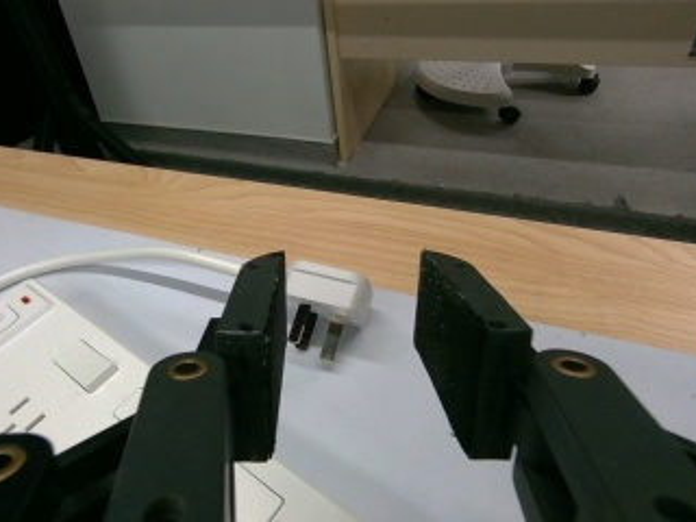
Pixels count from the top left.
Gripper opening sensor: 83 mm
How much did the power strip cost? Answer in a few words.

Can't tell from the photo.

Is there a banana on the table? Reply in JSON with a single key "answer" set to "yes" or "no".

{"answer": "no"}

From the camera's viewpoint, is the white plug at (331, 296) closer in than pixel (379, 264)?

Yes

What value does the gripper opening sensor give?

The gripper opening sensor reads 83 mm.

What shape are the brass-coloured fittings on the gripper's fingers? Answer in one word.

Round

